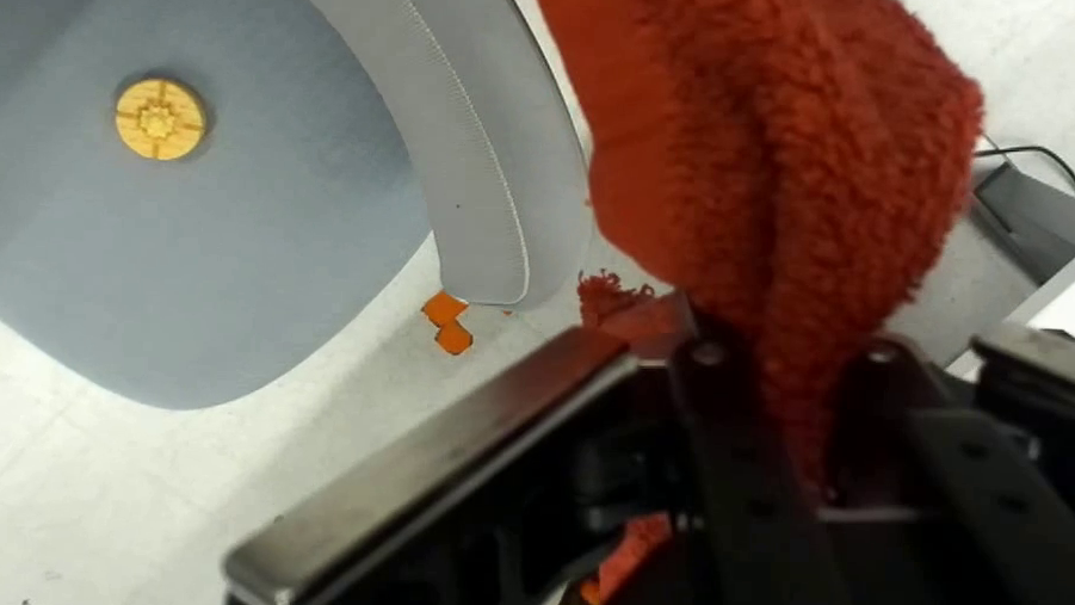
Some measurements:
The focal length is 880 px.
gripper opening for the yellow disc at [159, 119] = 7.6 centimetres
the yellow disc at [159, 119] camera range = 75.6 centimetres
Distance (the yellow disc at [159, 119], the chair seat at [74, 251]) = 16.4 centimetres
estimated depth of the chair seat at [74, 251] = 80.9 centimetres
